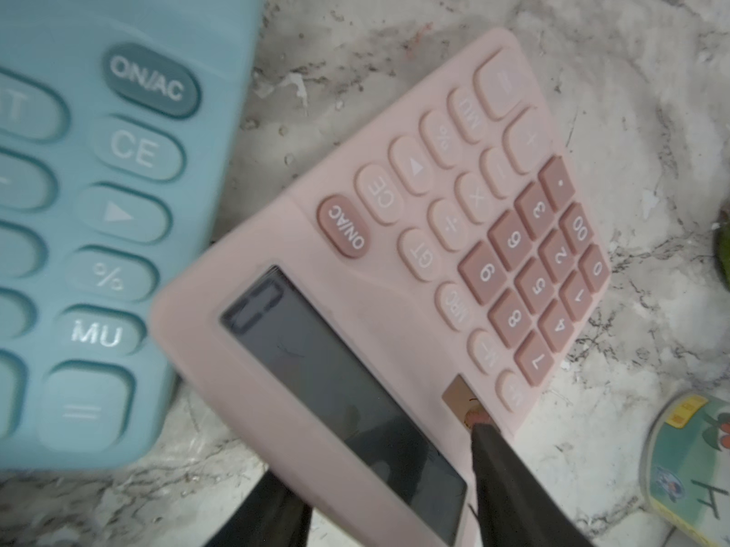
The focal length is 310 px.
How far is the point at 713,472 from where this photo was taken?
0.508 ft

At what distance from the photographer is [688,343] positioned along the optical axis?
0.18 metres

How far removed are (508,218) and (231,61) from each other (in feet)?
0.30

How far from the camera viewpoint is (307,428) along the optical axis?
66 millimetres

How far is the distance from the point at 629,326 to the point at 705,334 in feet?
0.27

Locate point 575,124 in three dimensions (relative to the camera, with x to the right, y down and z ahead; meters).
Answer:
(0.098, -0.065, 0.135)

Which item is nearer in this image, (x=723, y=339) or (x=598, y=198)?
(x=598, y=198)

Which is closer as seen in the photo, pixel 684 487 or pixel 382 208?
pixel 382 208

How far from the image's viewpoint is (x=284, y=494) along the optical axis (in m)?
0.07

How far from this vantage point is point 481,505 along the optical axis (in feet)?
0.26

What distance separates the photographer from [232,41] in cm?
6.9

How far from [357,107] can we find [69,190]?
0.08 meters

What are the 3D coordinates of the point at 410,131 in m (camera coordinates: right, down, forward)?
(0.014, -0.039, 0.089)

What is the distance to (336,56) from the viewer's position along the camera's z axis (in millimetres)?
103

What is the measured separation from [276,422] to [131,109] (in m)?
0.07

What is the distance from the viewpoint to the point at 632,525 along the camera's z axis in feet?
0.63

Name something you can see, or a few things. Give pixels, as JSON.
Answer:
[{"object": "pink calculator", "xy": [398, 284]}]

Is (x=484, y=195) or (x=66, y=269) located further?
(x=484, y=195)
